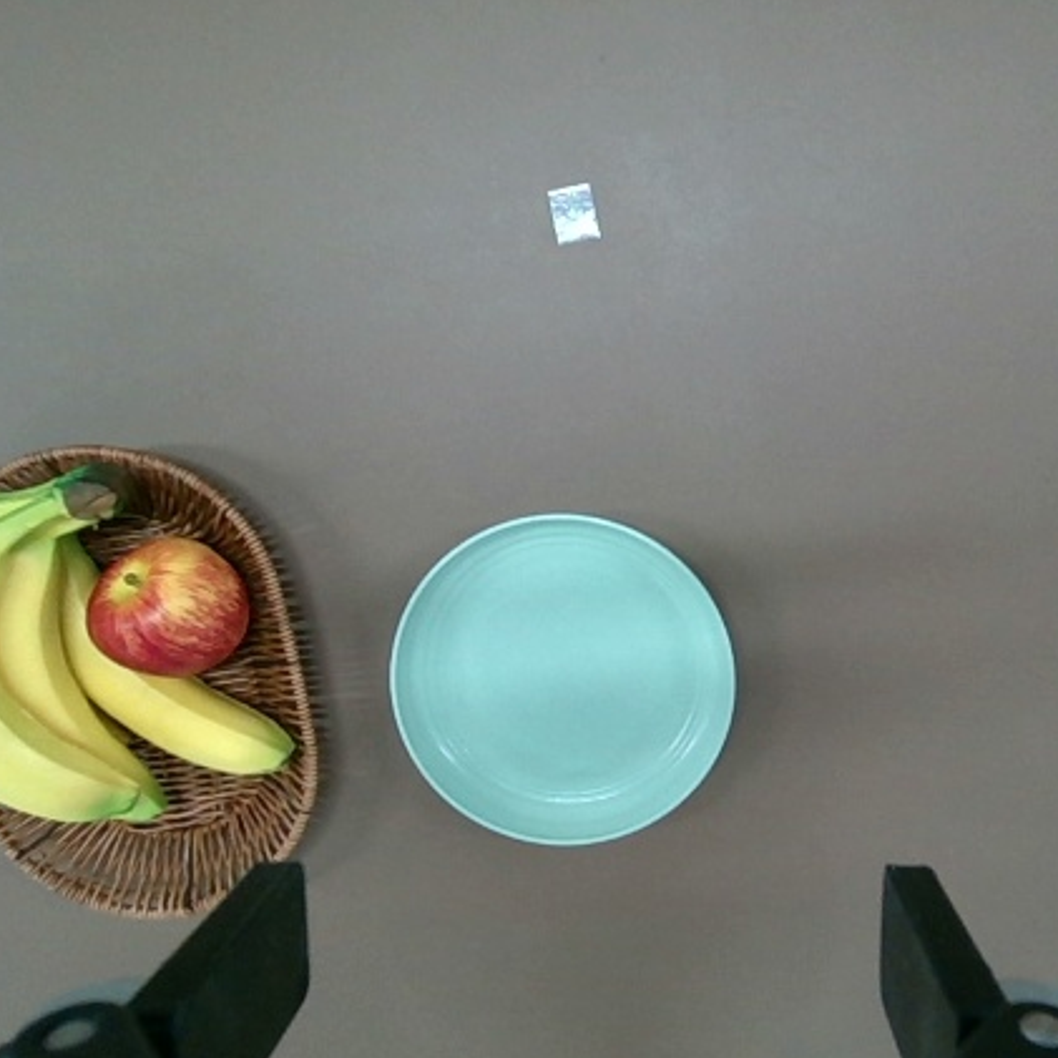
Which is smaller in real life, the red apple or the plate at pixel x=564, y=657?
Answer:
The red apple.
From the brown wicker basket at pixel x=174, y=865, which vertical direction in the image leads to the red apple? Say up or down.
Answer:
Up.
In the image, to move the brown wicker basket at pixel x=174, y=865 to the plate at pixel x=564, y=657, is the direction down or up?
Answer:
Up.
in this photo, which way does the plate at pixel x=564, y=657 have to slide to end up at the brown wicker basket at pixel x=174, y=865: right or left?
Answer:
Left.
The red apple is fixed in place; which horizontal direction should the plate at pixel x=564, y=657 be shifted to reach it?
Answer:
Left.
